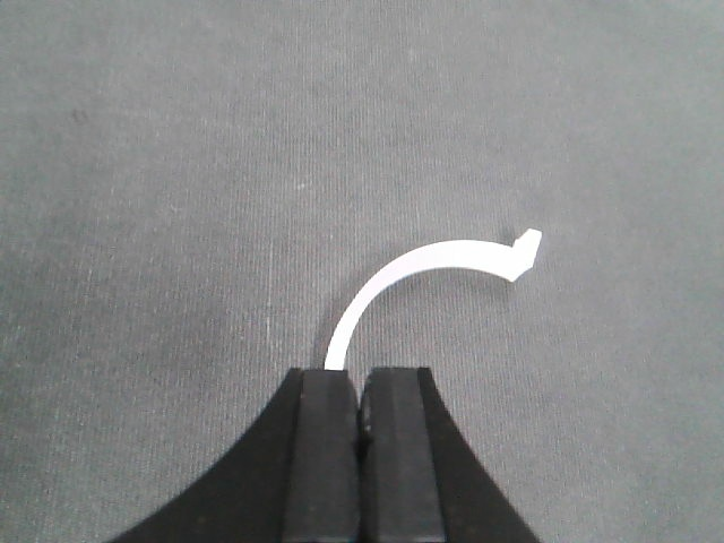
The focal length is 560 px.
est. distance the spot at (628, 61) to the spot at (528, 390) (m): 0.263
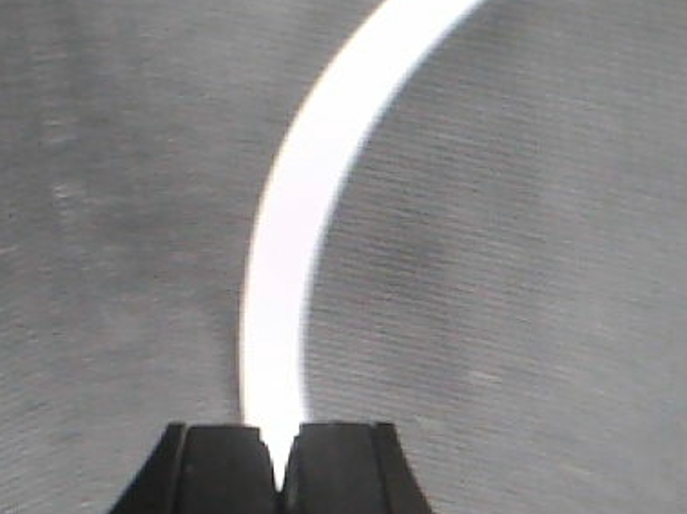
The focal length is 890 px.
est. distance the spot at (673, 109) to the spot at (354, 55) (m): 0.060
